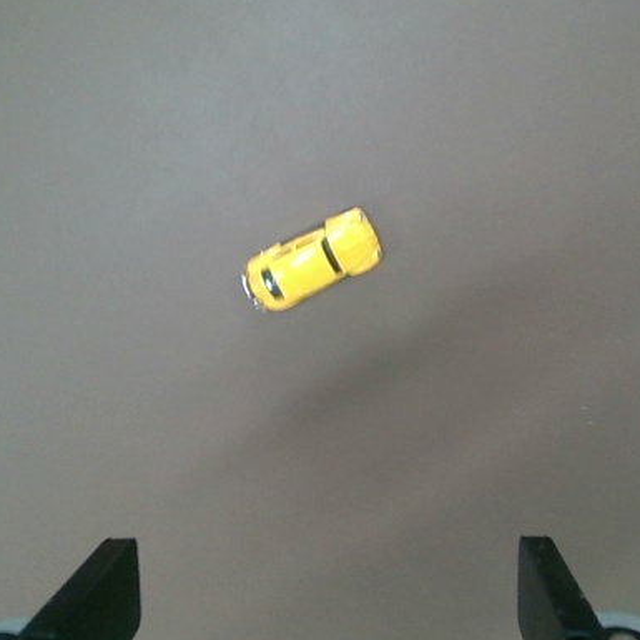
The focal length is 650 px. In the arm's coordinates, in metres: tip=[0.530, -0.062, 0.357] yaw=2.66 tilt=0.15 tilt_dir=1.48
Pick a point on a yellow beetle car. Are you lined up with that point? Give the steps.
Yellow beetle car: at (305, 265)
Going straight down, the gripper lands at: (330, 284)
Error right in the image ≈ -0.019 m
Error up in the image ≈ 0.017 m
Image right, in the arm's axes = (cos(yaw), sin(yaw)) = (cos(2.66), sin(2.66)) = (-0.886, 0.463)
Image up, in the arm's axes = (-sin(yaw), cos(yaw)) = (-0.463, -0.886)
Move = error right * image right + error up * image up = -0.019 * (-0.886, 0.463) + 0.017 * (-0.463, -0.886) = (0.009, -0.024) m
Target = tip + move = (0.530, -0.062) + (0.009, -0.024) = (0.539, -0.086) m
Distance to move = sqrt(0.009^2 + (-0.024)^2) = 0.026 m
Lined up (within 0.02 m)? 0.026 >= 0.02, so no
